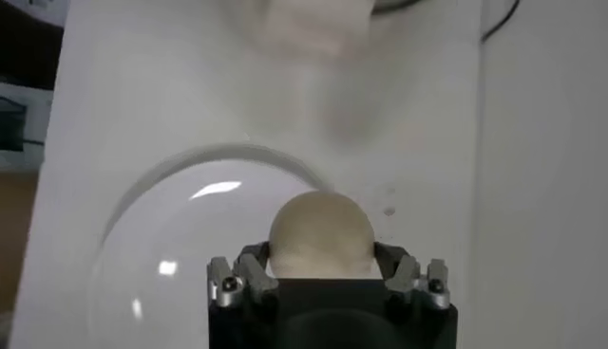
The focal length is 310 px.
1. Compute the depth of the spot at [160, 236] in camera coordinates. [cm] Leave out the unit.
38.3
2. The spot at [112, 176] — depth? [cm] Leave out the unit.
38.0
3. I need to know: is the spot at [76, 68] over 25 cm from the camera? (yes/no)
Yes
